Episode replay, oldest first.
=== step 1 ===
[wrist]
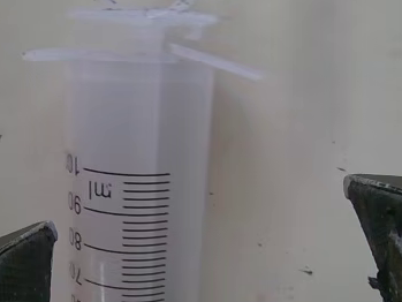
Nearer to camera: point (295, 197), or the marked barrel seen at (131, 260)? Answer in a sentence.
The marked barrel seen at (131, 260) is closer.
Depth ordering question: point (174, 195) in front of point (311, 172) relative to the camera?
yes
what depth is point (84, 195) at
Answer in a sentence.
The camera is 10.7 cm from point (84, 195).
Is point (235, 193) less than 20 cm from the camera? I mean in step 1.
yes
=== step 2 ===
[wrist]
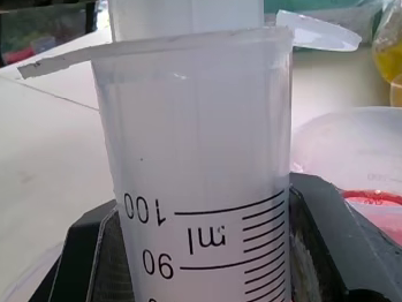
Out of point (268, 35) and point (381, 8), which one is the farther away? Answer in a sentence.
Point (381, 8) is farther.
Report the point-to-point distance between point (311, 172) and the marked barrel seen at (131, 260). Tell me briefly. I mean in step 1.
5.6 cm or so.
